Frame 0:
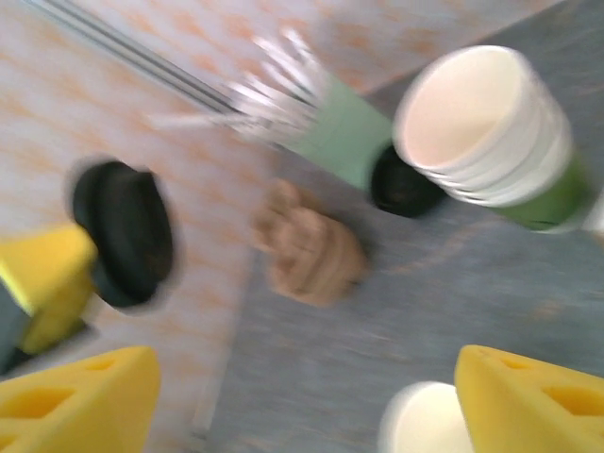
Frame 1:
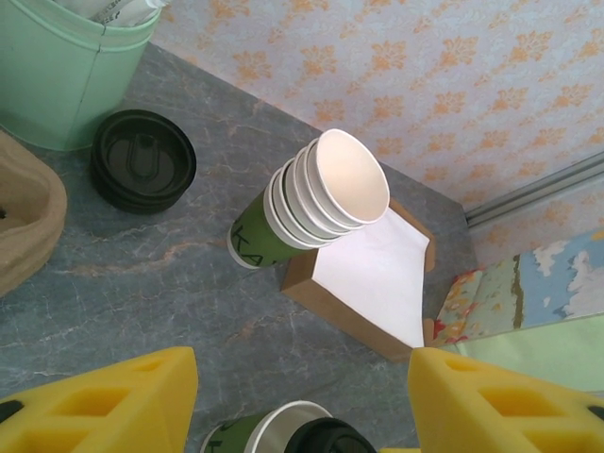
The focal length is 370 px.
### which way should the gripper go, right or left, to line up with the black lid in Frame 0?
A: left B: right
B

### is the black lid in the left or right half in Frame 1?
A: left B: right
A

